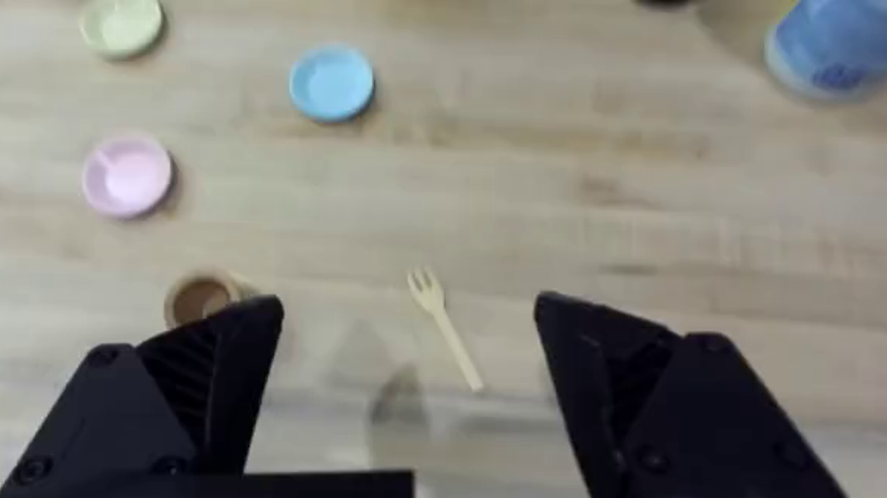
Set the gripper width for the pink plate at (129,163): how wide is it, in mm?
Something like 80 millimetres.
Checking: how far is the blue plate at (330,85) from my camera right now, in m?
0.528 metres, roughly.
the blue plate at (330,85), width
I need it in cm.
Something like 7.7 centimetres.
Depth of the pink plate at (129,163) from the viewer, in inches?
Roughly 20.1 inches.
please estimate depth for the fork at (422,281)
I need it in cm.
Somewhere near 47.5 centimetres.
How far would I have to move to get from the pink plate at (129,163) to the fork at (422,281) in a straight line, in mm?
About 288 millimetres.
